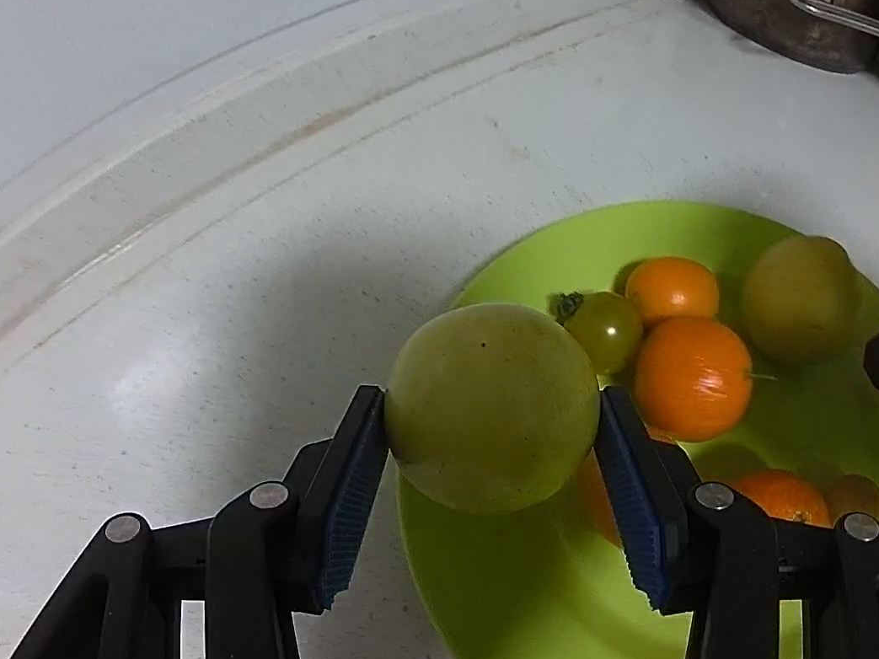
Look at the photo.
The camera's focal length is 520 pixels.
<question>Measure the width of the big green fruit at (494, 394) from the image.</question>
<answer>Roughly 1.8 inches.</answer>
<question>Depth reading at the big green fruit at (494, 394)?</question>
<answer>Maybe 3.8 inches.</answer>
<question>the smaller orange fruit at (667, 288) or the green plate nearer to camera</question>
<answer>The green plate is nearer.</answer>
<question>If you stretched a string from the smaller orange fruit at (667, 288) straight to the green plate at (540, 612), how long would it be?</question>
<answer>Roughly 4.5 inches in a straight line.</answer>
